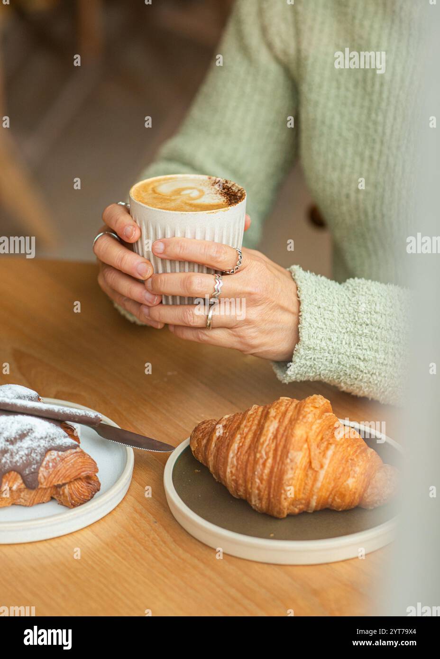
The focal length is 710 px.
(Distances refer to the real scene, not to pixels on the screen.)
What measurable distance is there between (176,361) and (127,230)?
0.22 meters

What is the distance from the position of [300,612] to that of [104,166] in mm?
2840

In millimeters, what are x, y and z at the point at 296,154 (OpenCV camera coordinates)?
(133, -306, 1236)

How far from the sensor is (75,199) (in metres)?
2.93

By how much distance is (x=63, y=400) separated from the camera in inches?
30.6

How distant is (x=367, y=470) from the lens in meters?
0.57

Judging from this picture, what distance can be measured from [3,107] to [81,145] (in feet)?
1.42

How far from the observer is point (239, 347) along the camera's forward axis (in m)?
0.80

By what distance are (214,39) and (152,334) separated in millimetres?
3614

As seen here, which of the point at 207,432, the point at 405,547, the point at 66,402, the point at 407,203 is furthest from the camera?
the point at 407,203

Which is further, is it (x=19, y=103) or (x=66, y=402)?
(x=19, y=103)

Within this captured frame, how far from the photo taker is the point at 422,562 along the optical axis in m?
0.25

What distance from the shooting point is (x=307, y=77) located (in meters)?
1.07

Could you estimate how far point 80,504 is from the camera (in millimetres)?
590

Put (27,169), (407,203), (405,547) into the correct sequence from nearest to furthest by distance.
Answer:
(405,547), (407,203), (27,169)

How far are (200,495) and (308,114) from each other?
0.69 meters

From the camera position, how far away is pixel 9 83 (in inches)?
140

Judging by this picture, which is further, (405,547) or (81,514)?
(81,514)

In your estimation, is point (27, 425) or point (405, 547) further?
point (27, 425)

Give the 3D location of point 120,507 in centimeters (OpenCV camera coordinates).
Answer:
(-9, 16, 62)

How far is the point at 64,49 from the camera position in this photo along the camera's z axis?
3879 mm

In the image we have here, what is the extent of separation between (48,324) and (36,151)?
248cm

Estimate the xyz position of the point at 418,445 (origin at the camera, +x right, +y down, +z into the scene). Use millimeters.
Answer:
(69, 40, 244)
